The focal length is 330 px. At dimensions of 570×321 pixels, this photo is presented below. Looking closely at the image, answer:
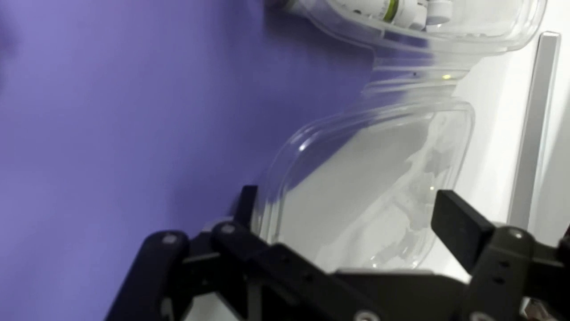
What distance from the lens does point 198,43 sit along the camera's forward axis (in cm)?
14.0

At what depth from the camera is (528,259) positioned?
9.6 cm

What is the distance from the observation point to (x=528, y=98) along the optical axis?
1.135 feet

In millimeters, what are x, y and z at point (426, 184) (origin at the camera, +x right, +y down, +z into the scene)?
(112, 18, 264)

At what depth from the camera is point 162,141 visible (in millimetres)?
138

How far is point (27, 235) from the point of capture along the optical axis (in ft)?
0.382

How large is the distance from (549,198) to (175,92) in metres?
0.497

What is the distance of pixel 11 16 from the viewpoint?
0.345 feet

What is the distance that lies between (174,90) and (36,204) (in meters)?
0.065

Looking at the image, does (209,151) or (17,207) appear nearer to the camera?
(17,207)

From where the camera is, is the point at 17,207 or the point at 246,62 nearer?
the point at 17,207

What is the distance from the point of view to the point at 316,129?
0.187m

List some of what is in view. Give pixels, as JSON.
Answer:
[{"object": "clear strip", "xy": [412, 77]}]

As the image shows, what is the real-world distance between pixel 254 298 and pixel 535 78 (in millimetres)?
385

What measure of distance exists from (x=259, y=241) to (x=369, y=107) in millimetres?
135

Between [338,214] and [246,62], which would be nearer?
[246,62]

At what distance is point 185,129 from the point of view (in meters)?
0.143

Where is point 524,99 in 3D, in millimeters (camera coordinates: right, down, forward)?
(248, -66, 342)
